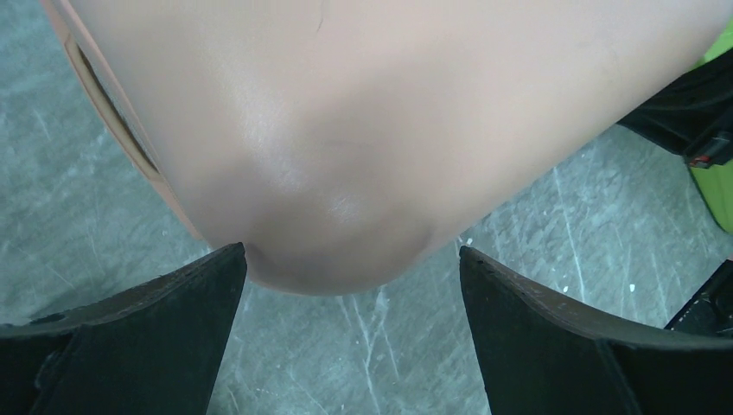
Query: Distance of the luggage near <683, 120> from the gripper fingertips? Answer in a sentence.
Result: Measured at the fingertips, my distance to the luggage near <683, 120> is 33.4 centimetres.
